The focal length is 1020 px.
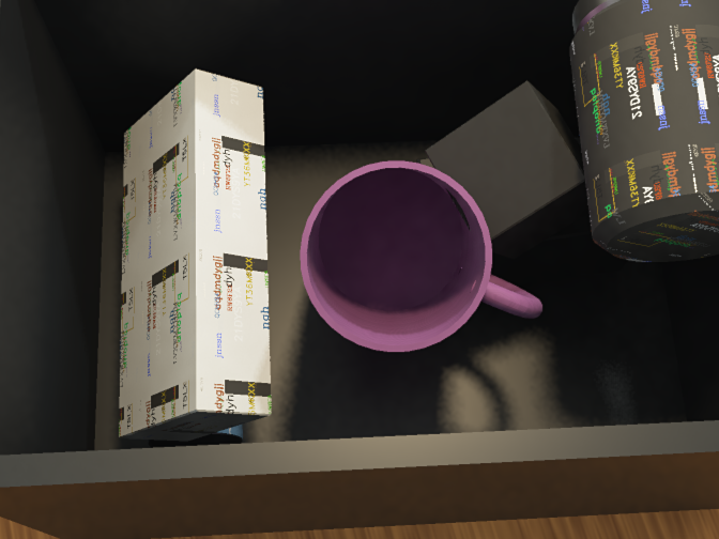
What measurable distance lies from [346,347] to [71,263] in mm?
172

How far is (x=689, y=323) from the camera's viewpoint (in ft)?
1.993

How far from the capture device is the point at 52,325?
52.1 cm

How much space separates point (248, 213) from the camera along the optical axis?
514 millimetres

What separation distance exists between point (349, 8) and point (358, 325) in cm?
16.8

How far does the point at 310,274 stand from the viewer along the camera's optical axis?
0.467m

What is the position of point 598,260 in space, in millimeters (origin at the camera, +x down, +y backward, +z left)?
(-6, -623, -146)

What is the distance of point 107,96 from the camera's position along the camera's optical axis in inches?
23.75

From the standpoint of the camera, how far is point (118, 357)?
0.623 meters

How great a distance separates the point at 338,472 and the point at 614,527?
271 millimetres

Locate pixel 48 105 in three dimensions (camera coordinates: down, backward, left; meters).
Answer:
(-0.085, -0.530, 0.161)

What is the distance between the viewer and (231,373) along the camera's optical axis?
483 mm

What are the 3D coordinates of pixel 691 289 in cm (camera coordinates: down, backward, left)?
(1.2, -60.2, -19.6)

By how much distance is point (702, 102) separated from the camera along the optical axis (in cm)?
43.5

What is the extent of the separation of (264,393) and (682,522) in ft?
0.903

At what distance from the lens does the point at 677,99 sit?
0.437 m

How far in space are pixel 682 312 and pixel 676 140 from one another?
0.699 feet
